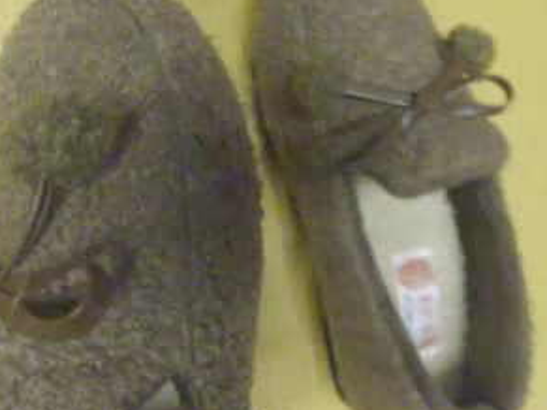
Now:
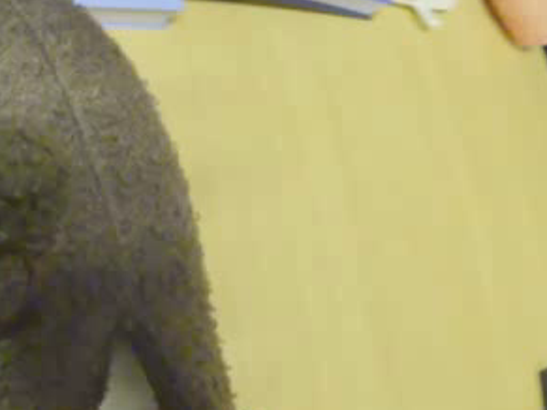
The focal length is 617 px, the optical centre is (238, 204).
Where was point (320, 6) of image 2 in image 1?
out of view
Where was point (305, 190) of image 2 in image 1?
hidden
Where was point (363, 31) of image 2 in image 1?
out of view
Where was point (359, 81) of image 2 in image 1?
out of view
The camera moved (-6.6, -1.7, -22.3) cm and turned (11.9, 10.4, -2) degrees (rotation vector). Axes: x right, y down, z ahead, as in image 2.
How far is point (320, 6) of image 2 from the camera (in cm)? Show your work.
In image 1: out of view, so can't triangulate
Depth ≈ 59.0 cm
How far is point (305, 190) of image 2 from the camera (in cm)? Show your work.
In image 1: hidden, so can't triangulate
Depth ≈ 51.5 cm
